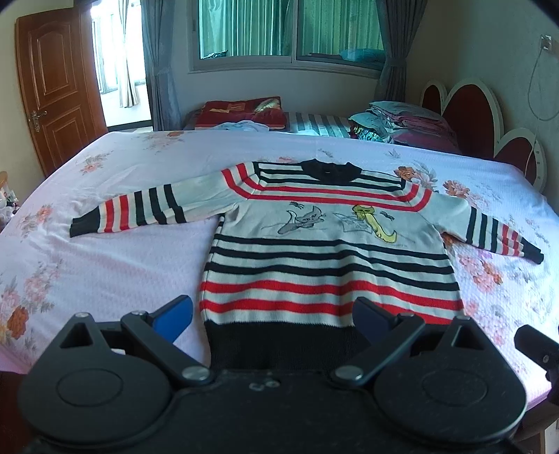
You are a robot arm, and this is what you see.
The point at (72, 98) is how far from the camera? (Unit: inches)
Approximately 62.2 in.
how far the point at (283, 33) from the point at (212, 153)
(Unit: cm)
I'd say 174.9 cm.
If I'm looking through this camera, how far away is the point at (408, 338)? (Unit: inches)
Close to 3.0 in.
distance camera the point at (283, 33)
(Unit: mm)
It's 1650 mm away.
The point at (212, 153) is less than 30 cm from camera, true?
nope
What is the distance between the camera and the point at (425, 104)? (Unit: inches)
That's 66.6 in.
